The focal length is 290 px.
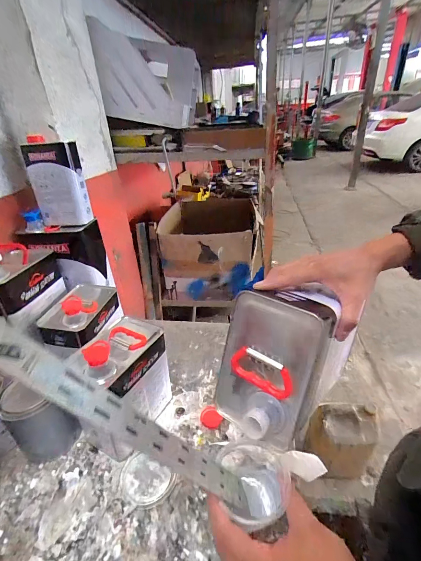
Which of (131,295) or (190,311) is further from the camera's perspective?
(190,311)

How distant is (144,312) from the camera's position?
1187mm

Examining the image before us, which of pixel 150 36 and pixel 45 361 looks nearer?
pixel 45 361

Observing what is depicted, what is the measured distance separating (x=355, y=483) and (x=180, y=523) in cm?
109.8

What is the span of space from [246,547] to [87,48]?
1.02 metres

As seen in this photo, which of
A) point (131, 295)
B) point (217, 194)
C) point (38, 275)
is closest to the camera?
point (38, 275)

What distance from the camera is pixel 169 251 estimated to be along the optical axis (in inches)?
42.39

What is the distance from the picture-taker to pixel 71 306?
573mm

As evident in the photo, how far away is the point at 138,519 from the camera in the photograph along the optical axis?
44.3cm

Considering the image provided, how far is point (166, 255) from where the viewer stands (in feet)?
3.58

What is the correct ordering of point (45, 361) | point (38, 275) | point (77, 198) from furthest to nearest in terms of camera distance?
1. point (77, 198)
2. point (38, 275)
3. point (45, 361)

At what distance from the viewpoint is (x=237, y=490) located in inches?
11.68

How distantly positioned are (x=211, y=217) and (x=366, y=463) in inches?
50.09

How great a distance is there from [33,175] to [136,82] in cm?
48.9

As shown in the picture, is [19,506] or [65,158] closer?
[19,506]

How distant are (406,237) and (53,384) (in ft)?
1.41

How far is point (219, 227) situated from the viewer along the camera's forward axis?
147.8 centimetres

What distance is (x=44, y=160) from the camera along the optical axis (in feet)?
2.08

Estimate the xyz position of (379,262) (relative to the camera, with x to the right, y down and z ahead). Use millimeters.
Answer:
(214, -23, 368)

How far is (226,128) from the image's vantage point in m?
0.97

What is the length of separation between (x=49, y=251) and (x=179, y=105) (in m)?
0.65

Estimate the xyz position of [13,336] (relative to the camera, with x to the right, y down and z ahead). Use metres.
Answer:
(-0.131, 0.037, 0.193)

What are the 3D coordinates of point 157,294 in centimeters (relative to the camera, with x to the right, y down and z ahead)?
(-21.4, 5.6, 118.4)
